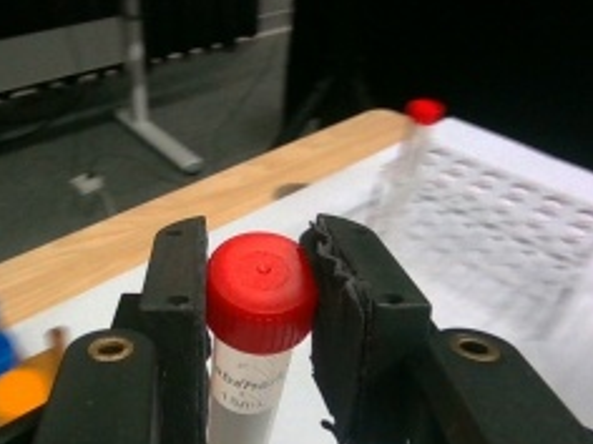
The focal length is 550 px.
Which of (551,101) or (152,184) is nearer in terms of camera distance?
(551,101)

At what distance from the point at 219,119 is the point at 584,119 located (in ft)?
3.989

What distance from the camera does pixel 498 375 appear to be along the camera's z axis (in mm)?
68

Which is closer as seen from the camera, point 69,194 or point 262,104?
point 69,194

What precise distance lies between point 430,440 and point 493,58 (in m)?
1.355

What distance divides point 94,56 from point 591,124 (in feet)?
4.567

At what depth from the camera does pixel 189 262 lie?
84 millimetres

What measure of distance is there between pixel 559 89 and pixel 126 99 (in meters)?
1.530

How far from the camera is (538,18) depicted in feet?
3.918

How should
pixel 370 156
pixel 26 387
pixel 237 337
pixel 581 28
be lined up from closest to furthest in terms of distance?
pixel 237 337
pixel 26 387
pixel 370 156
pixel 581 28

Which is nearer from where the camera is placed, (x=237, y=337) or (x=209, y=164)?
(x=237, y=337)

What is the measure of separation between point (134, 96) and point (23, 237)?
67.0 cm

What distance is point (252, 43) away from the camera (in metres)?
2.753

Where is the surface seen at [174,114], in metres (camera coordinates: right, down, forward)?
(-0.465, -0.409, 2.041)

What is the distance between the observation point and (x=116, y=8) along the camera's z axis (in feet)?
6.710

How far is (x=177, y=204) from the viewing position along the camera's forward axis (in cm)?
54.1

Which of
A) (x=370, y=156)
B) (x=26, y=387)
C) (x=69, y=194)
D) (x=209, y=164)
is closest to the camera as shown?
(x=26, y=387)

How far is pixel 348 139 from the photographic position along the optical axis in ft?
2.258

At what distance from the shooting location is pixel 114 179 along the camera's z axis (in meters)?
1.641

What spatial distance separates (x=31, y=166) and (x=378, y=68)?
43.49 inches

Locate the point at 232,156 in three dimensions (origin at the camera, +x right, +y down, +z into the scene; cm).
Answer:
(-21.8, -21.6, 181.8)

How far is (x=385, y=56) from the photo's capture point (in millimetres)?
1590

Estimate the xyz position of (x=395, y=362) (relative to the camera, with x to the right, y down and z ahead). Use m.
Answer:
(0.013, 0.019, 0.075)
